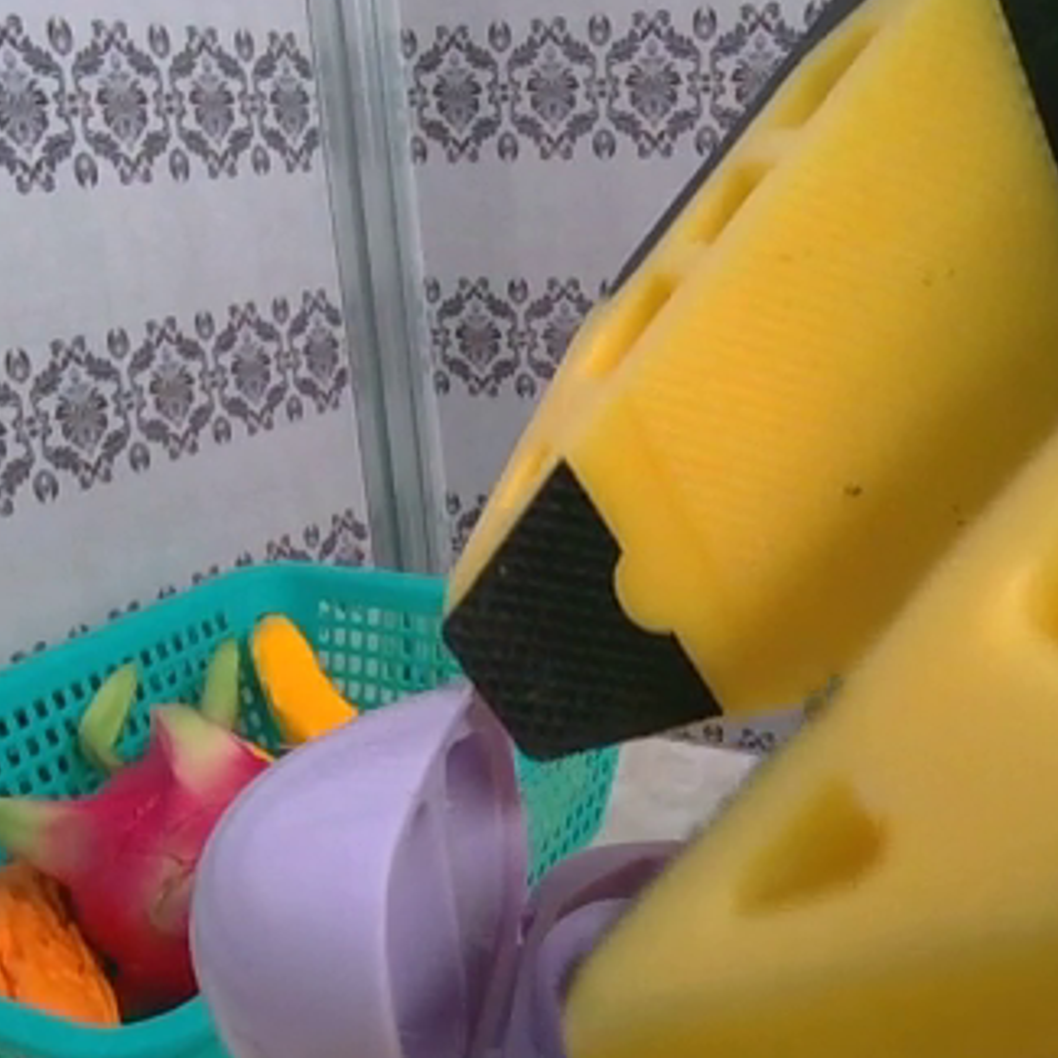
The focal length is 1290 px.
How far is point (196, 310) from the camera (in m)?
0.66
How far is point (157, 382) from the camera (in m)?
0.65
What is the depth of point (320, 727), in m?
0.59
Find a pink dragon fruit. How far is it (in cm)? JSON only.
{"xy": [125, 844], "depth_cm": 46.6}
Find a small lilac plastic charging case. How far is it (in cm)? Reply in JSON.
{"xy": [385, 968], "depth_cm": 6.5}
